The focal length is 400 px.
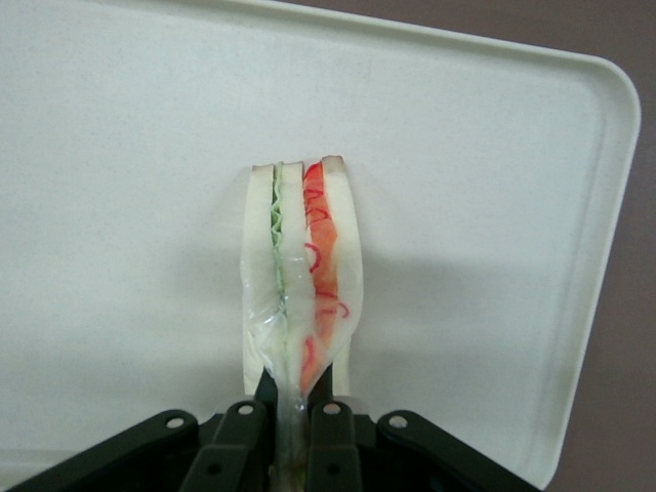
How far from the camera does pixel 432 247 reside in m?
0.225

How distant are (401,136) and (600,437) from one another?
232mm

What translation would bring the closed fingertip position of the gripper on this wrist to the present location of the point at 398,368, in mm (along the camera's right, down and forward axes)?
(52, 17, 71)

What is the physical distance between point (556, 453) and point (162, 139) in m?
0.298

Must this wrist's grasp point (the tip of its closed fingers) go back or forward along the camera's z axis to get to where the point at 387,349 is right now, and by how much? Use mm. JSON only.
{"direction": "forward", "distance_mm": 69}

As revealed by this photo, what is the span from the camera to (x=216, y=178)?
0.208m

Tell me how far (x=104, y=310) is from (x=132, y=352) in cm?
2.8

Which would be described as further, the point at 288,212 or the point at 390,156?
the point at 390,156

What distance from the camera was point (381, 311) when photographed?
0.748ft

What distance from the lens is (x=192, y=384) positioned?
226 mm

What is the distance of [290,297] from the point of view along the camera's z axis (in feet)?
0.499

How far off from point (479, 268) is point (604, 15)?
149 millimetres

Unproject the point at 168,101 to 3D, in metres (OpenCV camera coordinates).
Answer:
(-0.082, -0.076, 0.200)

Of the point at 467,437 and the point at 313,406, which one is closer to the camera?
the point at 313,406

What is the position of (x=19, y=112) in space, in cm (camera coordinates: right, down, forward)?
(-15.3, -6.8, 19.5)

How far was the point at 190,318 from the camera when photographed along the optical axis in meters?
0.220

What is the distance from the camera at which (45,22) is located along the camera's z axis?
0.620 ft

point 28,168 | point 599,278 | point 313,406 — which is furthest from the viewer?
point 599,278

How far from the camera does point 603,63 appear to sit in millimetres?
210

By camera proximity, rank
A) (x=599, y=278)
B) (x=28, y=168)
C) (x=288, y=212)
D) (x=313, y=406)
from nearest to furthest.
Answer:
(x=313, y=406)
(x=288, y=212)
(x=28, y=168)
(x=599, y=278)

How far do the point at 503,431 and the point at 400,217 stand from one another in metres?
0.152

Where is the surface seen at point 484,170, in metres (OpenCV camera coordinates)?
(0.085, -0.045, 0.220)

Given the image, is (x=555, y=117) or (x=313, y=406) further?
(x=555, y=117)

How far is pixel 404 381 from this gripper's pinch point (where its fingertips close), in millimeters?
96

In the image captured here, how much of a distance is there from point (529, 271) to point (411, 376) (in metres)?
0.093

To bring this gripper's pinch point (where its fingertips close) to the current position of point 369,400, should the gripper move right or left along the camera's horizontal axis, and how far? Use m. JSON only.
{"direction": "right", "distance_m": 0.035}

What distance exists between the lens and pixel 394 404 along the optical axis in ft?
0.783
